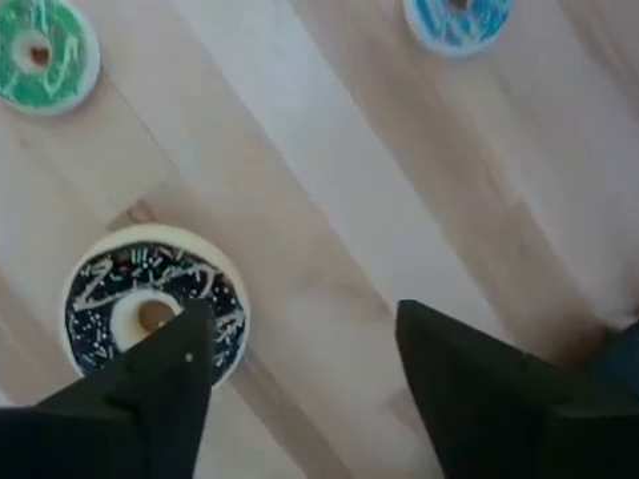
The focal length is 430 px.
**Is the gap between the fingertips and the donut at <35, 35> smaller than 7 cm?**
no

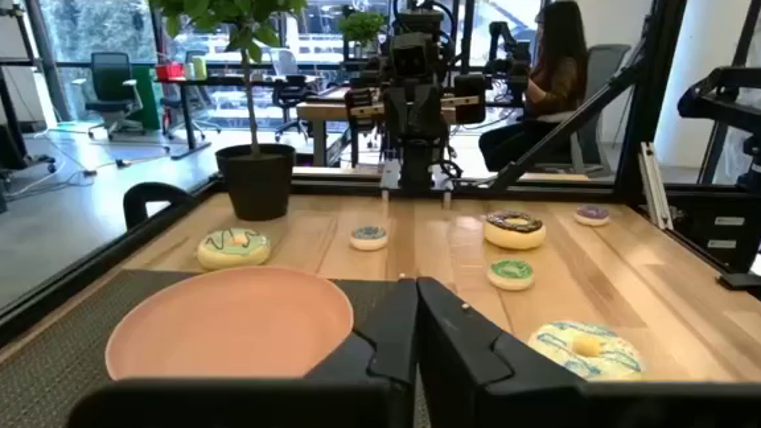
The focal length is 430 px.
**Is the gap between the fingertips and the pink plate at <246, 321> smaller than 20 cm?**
no

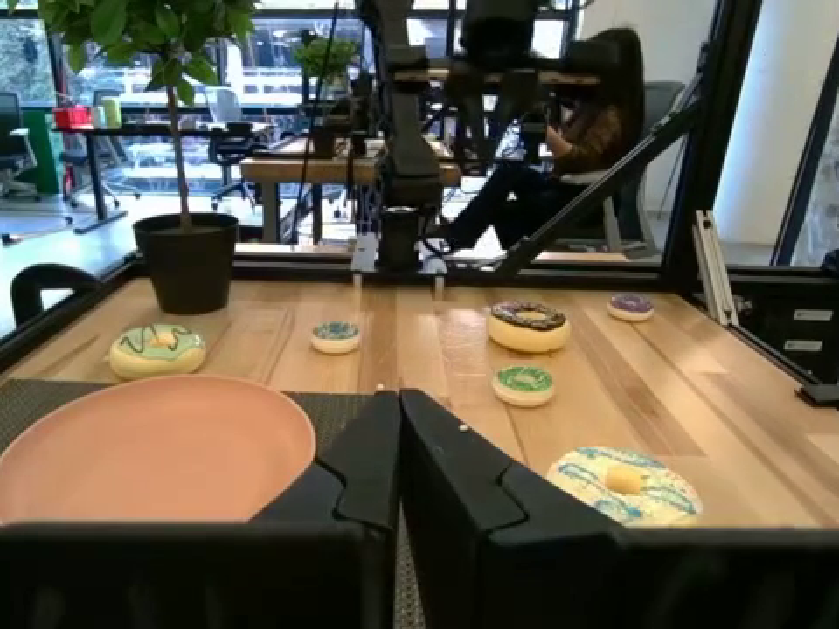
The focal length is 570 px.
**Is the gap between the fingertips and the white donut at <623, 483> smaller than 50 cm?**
yes

